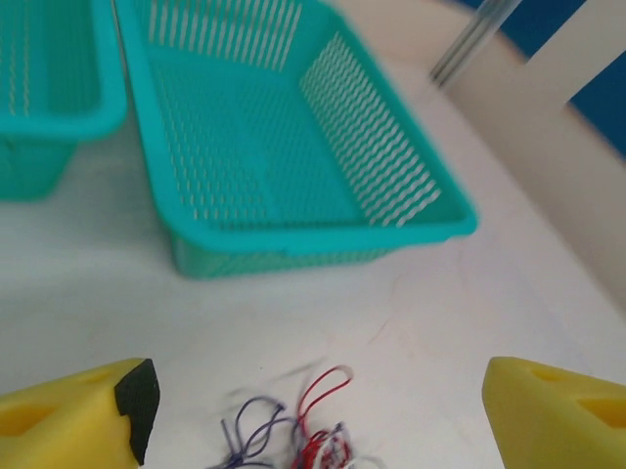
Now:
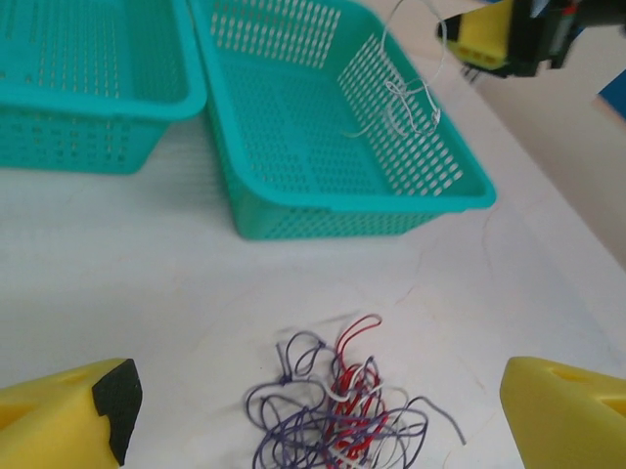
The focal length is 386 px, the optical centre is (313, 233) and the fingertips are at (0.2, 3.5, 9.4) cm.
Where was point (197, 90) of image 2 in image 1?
[112, 98]
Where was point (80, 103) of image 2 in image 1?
out of view
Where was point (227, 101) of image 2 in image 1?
[154, 111]
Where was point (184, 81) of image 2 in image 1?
[97, 85]
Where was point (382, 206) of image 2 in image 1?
[352, 241]
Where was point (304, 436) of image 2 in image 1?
out of view
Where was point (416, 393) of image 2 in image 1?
[393, 459]
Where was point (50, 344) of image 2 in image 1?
out of view
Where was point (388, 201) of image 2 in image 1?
[359, 234]
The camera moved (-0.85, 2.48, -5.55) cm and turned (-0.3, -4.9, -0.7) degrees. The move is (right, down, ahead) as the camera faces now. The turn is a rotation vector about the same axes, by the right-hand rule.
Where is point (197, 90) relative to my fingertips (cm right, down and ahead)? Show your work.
In image 1: (112, 98)
Lens distortion: small
Corrected for the turn = (112, 98) rotated by (0.3, 4.9, 0.7) degrees = (154, 99)
Parallax in x = 154 − 197 = -43 px
Pixels from centre = 154 − 313 = -159 px
Depth = (focal length × move right − pixels from centre × move ahead) ÷ parallax = (386 × (-0.85) − (-159) × (-5.55)) ÷ (-43) = (-328.1 − 882.45) ÷ (-43) = -1210.55 ÷ (-43) = 28.2 cm
Right of the camera ≈ -8.6 cm
Down from the camera ≈ -10.5 cm
Offset = (right, down, depth) − fingertips = (-8.6, -10.5, 28.2) − (0.2, 3.5, 9.4) = (-8.8, -14.0, 18.8) cm
Is that point where the fingertips would close? no
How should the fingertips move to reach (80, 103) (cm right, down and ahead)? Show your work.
In image 1: out of view, so can't triangulate
Depth by eye ≈ 22.4 cm
Right of the camera ≈ -13.7 cm
Down from the camera ≈ -7.7 cm
Offset = (right, down, depth) − fingertips = (-13.7, -7.7, 22.4) − (0.2, 3.5, 9.4) = (-13.9, -11.2, 13.0) cm
Is that point where the fingertips would close? no
